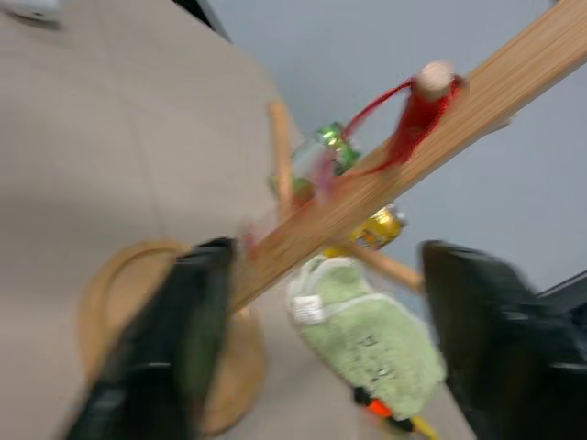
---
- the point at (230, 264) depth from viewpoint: 9.6 cm.
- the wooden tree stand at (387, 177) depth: 15.9 cm.
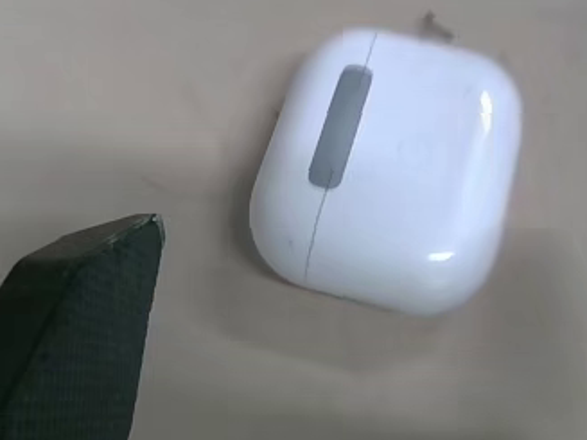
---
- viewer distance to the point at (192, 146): 14.6 cm.
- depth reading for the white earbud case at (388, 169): 12.0 cm.
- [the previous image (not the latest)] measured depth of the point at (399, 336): 43.8 cm.
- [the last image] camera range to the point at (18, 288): 7.4 cm.
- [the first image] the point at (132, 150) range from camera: 33.1 cm.
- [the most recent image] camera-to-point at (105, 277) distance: 8.3 cm.
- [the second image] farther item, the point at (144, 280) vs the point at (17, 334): The point at (144, 280).
